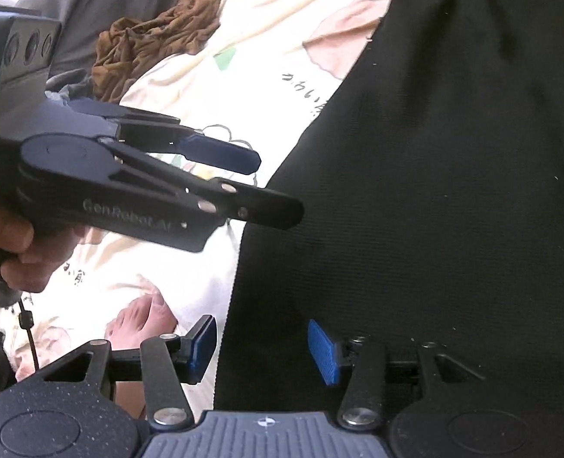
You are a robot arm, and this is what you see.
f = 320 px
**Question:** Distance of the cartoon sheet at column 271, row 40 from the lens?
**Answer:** 39.8 centimetres or so.

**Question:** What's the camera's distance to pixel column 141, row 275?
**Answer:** Around 30.9 centimetres.

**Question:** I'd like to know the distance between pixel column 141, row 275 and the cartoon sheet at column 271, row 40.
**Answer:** ~35.4 centimetres

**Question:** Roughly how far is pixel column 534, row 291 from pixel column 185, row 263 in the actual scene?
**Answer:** Looks like 27.7 centimetres.

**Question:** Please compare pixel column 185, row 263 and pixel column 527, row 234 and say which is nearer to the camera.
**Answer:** That would be pixel column 527, row 234.

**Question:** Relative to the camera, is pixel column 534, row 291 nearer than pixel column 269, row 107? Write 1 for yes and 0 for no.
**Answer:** 1

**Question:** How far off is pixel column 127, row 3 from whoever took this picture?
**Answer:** The camera is 55.0 centimetres from pixel column 127, row 3.

